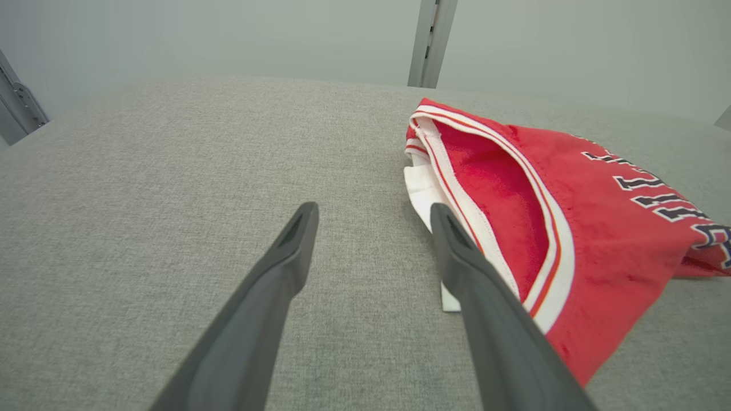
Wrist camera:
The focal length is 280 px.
In camera coordinates, the point at (x=359, y=317) has a depth of 15.4 centimeters.
Between the point at (x=394, y=339) and the point at (x=593, y=198), the greater distance from the camera belongs to the point at (x=593, y=198).
Along the camera's viewing axis, the point at (x=139, y=221) is 18.4 centimeters out.
The point at (x=277, y=180) lies at roughly 22.3 centimeters from the camera.
The distance between the camera and the point at (x=557, y=156) comes out to 21.1 centimeters.
The camera sees the point at (x=651, y=86) at a depth of 73.7 centimeters.
A string stretched from the point at (x=139, y=221) to the point at (x=277, y=180) would measure 9.7 centimeters.
